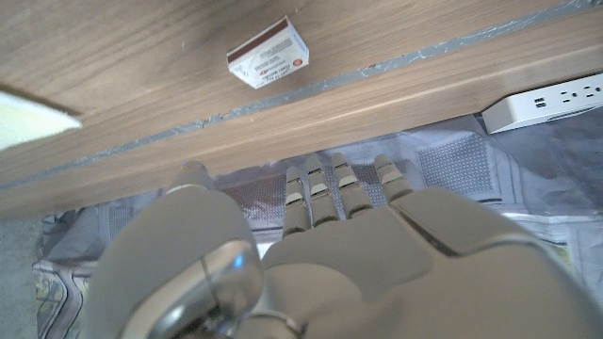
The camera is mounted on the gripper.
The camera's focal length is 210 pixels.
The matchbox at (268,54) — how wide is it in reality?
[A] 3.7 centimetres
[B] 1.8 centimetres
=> [A] 3.7 centimetres
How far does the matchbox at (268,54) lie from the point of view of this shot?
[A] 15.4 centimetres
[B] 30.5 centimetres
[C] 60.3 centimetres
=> [A] 15.4 centimetres
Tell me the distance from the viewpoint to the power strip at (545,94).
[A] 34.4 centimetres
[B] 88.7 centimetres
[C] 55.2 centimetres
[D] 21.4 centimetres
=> [A] 34.4 centimetres
